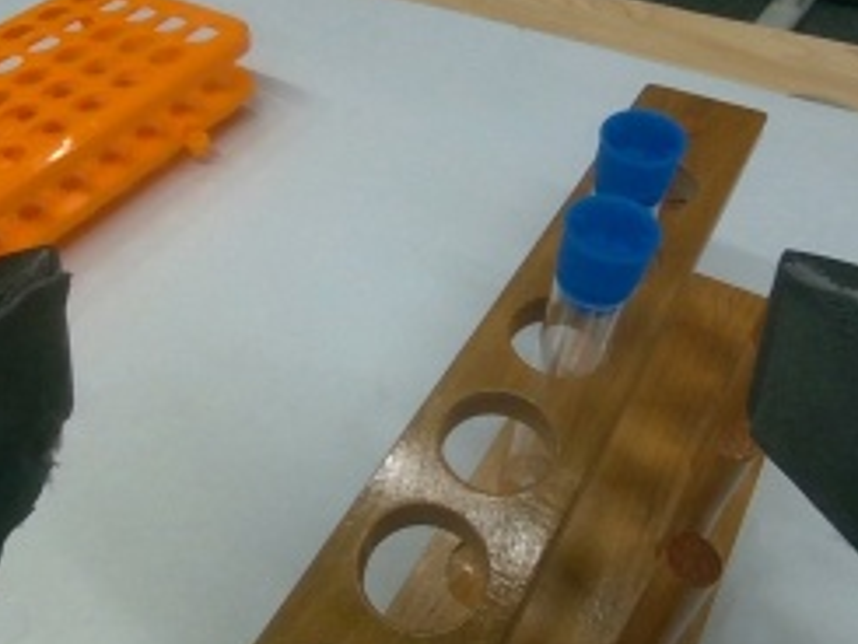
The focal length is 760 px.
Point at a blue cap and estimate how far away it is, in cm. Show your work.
Location: (614, 236)
Endpoints: (576, 303), (628, 199)
Size in the image = sqrt((628 - 576)**2 + (303 - 199)**2) = 116 px
Real size ~ 2.1 cm
Depth = focal length * real size / size in the image = 760 * 2.1 / 116 = 13.8 cm
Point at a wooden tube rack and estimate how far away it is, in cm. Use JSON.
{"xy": [537, 572], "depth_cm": 13.4}
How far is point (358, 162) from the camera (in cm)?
35.7
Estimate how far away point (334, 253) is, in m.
0.314
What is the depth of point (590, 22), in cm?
46.5
